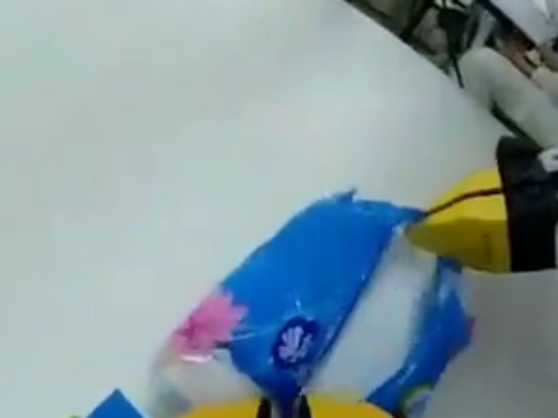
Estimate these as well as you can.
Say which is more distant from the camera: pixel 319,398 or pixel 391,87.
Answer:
Pixel 391,87 sits farther back.
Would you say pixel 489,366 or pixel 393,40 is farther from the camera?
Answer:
Looks like pixel 393,40.
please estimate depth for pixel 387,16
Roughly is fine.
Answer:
I'd estimate 204 cm.
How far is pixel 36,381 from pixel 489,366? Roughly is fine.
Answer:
Somewhere around 24 cm.
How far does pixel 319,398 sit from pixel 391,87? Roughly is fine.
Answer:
That's roughly 29 cm.
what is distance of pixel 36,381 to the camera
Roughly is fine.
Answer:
Maybe 12 cm.
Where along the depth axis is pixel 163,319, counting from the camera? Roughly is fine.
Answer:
Roughly 16 cm.
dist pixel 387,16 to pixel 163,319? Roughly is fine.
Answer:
231 cm
